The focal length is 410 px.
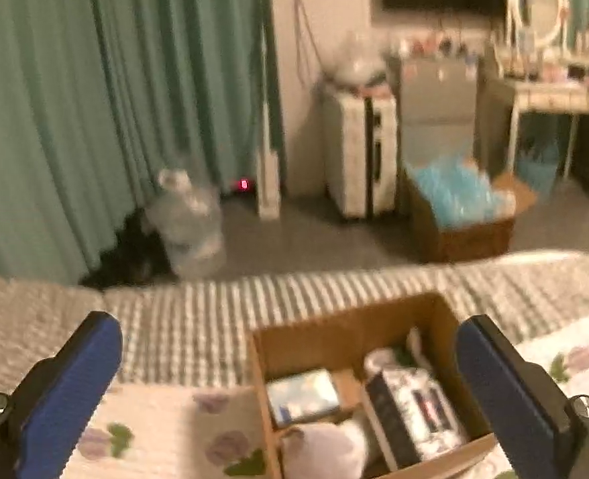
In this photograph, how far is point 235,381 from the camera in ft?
1.623

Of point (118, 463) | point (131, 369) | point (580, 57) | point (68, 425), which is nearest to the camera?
point (68, 425)

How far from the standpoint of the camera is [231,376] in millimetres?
503

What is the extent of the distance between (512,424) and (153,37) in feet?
7.365

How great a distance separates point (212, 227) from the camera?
172.6cm

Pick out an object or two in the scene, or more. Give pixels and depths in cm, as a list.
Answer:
- blue-white tissue pack (303, 395): 43.6 cm
- patterned tissue pack (414, 415): 35.6 cm
- open cardboard box (437, 308): 45.0 cm
- dressing table (558, 86): 168.7 cm
- white cabinet (360, 153): 182.6 cm
- checked blanket (182, 328): 57.0 cm

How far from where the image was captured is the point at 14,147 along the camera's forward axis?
1.153 meters

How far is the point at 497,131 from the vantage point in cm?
196.6

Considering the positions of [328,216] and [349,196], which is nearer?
[349,196]

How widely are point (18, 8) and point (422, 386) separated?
1.633m

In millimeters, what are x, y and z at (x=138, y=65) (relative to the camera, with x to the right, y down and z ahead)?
(-827, -908, 1940)

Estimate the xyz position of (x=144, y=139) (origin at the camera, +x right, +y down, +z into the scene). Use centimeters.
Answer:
(-83.0, -54.5, 213.9)

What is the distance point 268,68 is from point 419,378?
1935mm

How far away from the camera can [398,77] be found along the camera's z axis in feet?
5.593

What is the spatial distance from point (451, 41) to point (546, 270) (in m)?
1.557

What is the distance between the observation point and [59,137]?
1462 millimetres

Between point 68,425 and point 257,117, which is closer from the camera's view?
point 68,425

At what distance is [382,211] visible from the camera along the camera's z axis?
6.549 ft
